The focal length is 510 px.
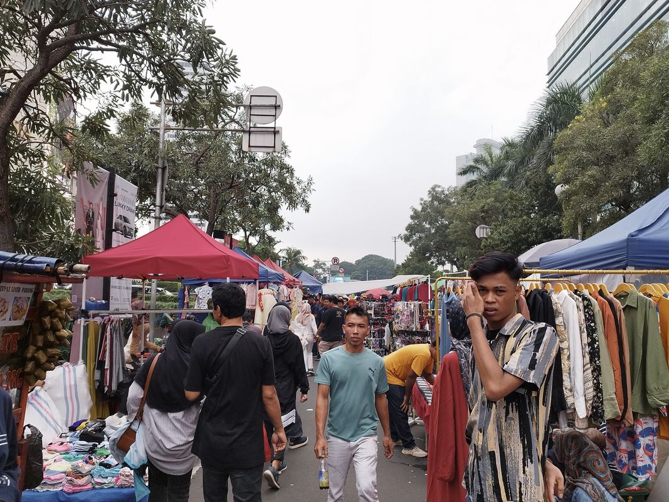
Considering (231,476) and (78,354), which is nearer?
(231,476)

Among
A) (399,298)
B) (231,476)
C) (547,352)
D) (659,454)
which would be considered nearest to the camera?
(547,352)

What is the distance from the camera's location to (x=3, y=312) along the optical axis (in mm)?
3794

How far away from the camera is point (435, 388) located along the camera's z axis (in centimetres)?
385

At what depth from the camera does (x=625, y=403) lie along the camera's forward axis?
13.3ft

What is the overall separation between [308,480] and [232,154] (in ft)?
46.5

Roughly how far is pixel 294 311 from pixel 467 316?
16.9 meters

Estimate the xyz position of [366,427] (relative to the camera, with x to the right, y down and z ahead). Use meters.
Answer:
(0.26, 1.42, 4.10)

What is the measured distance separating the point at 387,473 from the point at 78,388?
3.98 metres

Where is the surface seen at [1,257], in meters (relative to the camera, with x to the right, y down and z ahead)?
(-2.23, 0.04, 3.42)

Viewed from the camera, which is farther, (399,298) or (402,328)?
(399,298)

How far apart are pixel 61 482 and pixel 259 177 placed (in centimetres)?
1471

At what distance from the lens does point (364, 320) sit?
4.33 metres

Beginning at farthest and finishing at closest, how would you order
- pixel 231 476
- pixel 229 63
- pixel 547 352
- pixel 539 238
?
pixel 539 238 > pixel 229 63 > pixel 231 476 > pixel 547 352

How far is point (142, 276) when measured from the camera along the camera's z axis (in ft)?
24.4

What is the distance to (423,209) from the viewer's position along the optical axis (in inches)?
1796

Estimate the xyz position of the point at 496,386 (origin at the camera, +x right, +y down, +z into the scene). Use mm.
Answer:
(676, 563, 2112)

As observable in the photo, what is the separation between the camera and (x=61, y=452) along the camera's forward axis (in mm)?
5278

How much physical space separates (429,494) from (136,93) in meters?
6.36

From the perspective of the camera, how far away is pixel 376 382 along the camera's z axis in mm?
4213

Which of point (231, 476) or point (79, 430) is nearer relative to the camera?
point (231, 476)

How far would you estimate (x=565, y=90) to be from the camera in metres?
23.2

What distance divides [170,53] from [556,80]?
1774 inches
